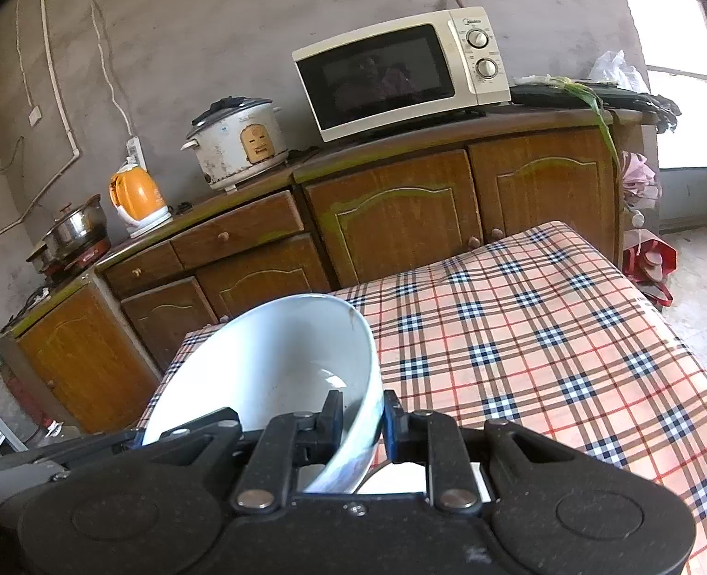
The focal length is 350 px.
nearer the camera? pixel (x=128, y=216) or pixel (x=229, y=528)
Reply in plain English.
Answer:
The closer one is pixel (x=229, y=528).
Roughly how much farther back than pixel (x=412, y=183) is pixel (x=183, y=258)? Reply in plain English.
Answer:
Pixel (x=183, y=258) is farther by 14.4 cm.
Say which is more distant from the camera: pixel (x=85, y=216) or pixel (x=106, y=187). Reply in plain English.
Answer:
Pixel (x=106, y=187), I'd say.
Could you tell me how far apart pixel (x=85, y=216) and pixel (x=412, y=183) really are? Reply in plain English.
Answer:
About 119.2 cm apart.
